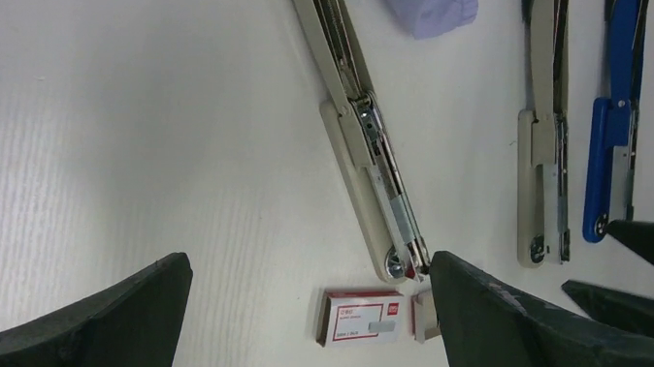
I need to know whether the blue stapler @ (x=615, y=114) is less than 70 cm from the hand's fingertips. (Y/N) Y
